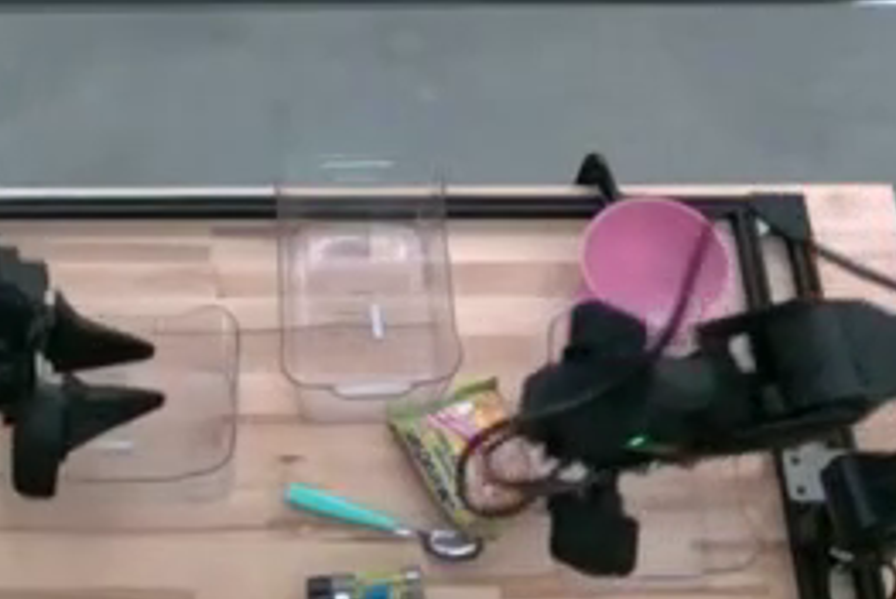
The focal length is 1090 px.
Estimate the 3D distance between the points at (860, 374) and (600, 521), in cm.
19.3
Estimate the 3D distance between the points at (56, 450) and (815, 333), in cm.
44.4
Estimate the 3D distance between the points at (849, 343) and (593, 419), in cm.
14.7
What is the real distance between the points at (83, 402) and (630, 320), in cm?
38.6
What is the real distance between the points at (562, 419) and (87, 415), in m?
0.308
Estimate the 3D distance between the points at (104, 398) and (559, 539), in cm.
31.2
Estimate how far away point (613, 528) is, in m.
0.729
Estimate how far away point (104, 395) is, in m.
0.709
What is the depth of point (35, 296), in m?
0.671
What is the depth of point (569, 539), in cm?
71.5
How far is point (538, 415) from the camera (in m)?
0.696
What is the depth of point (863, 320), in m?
0.618
